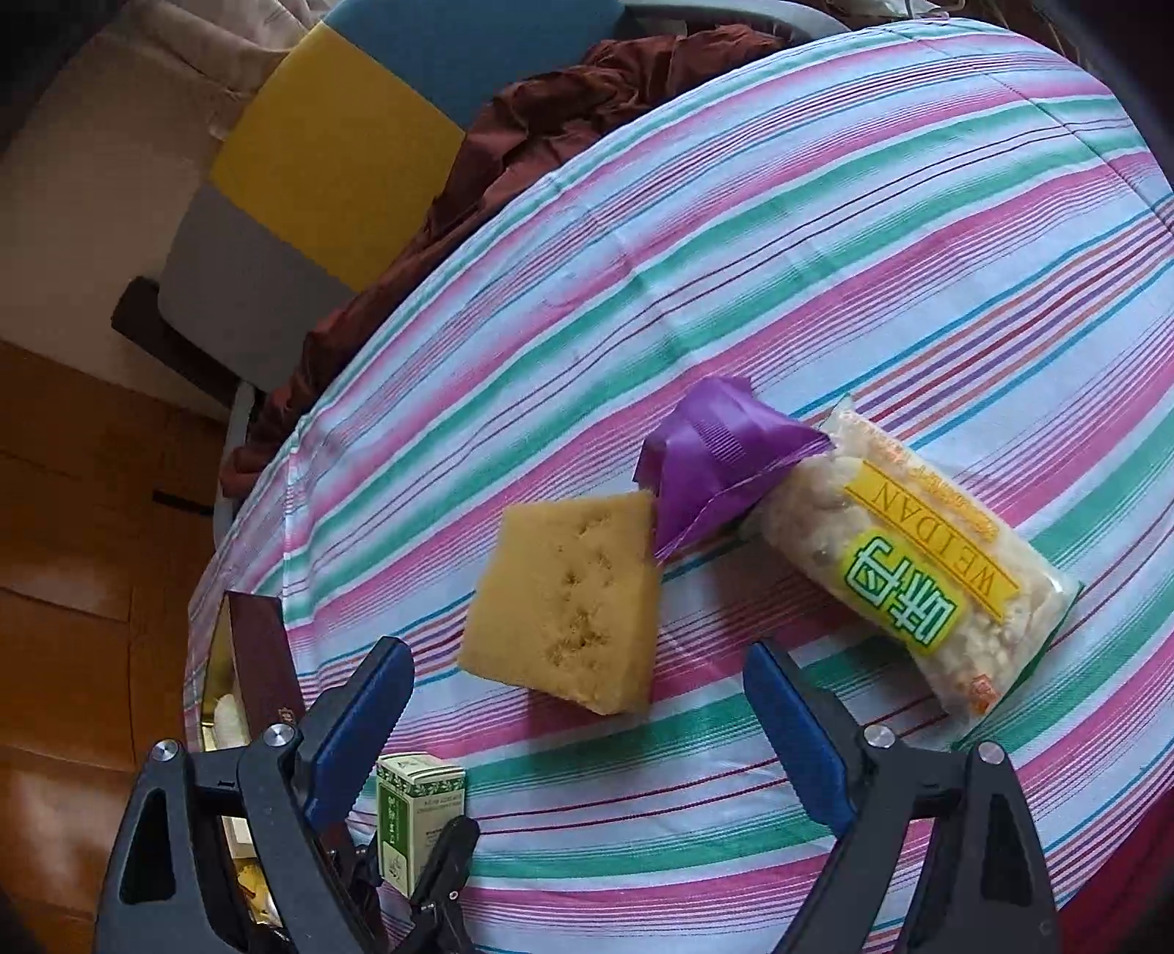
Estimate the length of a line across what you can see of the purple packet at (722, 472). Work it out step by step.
Physical size ≈ 3.7 cm
Opposite edges: (673, 409), (750, 508)
Apparent size = sqrt((750 - 673)^2 + (508 - 409)^2) = 125 px
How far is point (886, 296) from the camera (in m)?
0.13
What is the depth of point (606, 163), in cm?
23.0
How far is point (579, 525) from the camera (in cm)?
14.3
